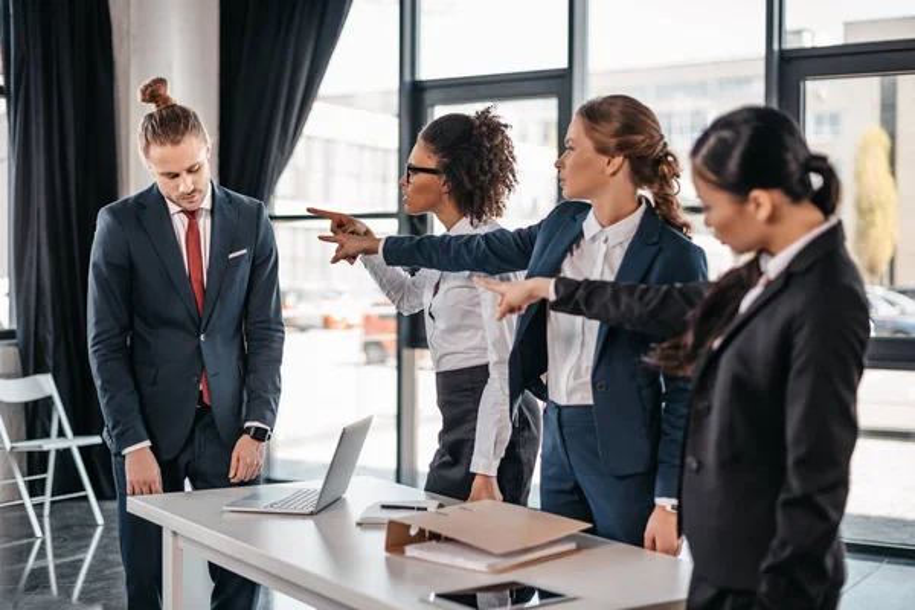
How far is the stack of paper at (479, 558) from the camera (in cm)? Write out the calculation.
Opposite edges: (403, 549), (575, 549)
True size: about 28.8 cm
Size in pixels = 575 - 403 = 172 px
Focal length: about 1150 px
Distance from the camera = focal length * true size / size in pixels = 1150 * 28.8 / 172 = 192.6 cm
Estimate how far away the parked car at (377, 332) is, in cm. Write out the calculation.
Opposite edges: (379, 300), (379, 364)
True size: about 33.7 cm
Size in pixels = 364 - 300 = 64 px
Distance from the camera = focal length * true size / size in pixels = 1150 * 33.7 / 64 = 605.5 cm
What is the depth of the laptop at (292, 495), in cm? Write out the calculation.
Opposite edges: (227, 511), (372, 416)
True size: about 36.7 cm
Size in pixels = sqrt((372 - 227)^2 + (511 - 416)^2) = 173 px
Distance from the camera = focal length * true size / size in pixels = 1150 * 36.7 / 173 = 244.0 cm
